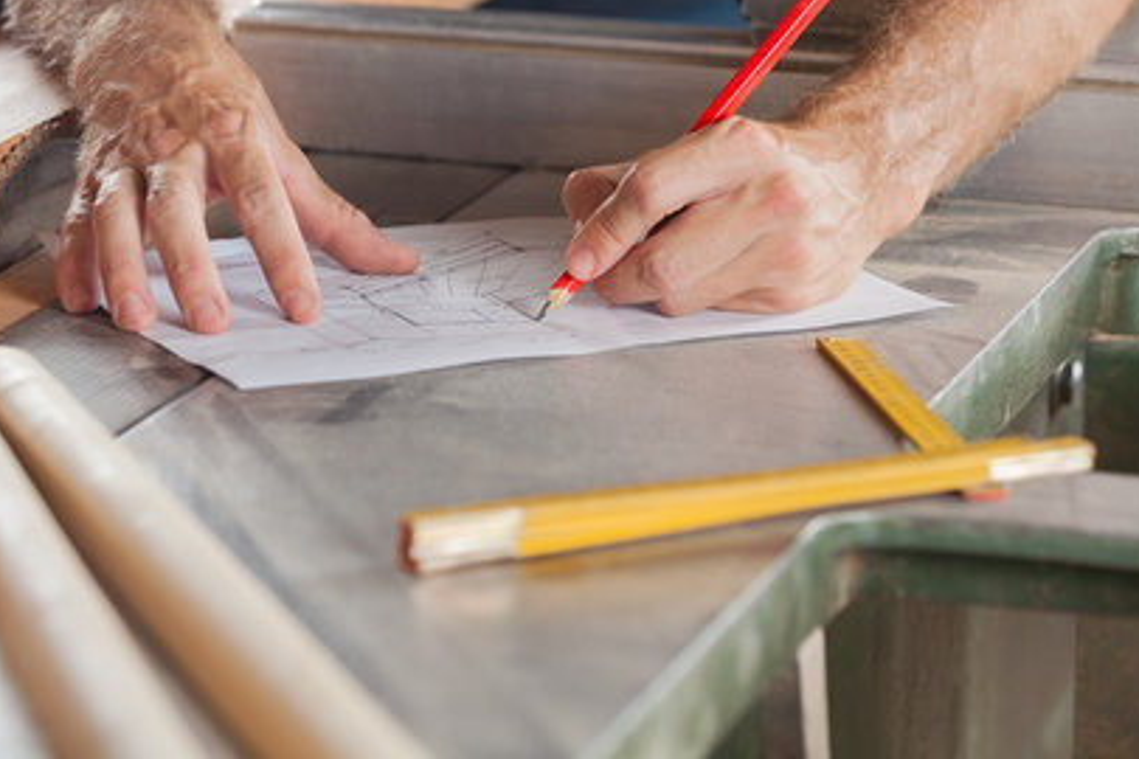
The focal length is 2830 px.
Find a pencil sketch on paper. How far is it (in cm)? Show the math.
Location: (454, 310)
Opposite edges: (150, 333), (937, 305)
Size in the image = √((937 − 150)² + (333 − 305)²) = 787 px
Real size ≈ 26.2 cm
Depth = focal length × real size ÷ size in the image = 2830 × 26.2 ÷ 787 = 94.2 cm
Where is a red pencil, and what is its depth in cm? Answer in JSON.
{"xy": [735, 88], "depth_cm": 98.7}
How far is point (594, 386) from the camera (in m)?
0.88
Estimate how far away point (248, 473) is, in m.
0.83
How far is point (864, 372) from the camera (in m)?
0.88
